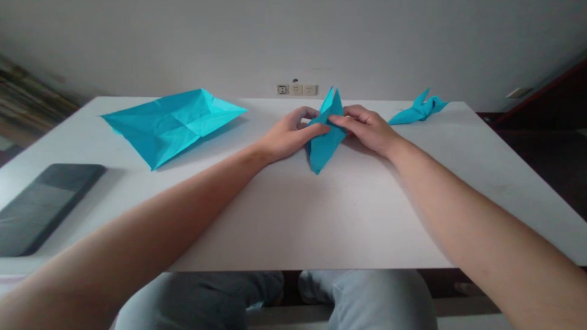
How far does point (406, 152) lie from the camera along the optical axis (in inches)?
10.37

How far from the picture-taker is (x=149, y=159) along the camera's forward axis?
1.075 ft

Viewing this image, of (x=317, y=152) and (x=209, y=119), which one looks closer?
(x=317, y=152)

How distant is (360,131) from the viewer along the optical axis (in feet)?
0.92

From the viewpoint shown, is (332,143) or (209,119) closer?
(332,143)

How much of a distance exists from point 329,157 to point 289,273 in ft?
2.20

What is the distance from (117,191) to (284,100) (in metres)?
0.41

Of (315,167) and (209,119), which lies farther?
(209,119)

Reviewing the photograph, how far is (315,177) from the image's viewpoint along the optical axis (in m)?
0.30

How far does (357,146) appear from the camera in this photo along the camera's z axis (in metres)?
0.33

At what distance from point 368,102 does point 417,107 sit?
38.06 inches

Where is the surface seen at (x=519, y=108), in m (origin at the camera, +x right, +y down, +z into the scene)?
(1.528, -0.505, 1.159)

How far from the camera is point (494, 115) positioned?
1276 mm

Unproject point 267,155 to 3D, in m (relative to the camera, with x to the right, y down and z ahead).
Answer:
(-0.037, -0.018, 0.276)

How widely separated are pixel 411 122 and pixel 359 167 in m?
0.21

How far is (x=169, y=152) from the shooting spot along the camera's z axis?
0.34m

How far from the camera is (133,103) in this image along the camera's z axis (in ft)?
1.34

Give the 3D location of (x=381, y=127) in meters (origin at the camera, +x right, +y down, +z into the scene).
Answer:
(0.137, -0.076, 0.280)

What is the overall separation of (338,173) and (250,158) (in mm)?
143

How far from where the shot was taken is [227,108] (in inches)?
14.62

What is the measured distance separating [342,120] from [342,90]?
1073 mm
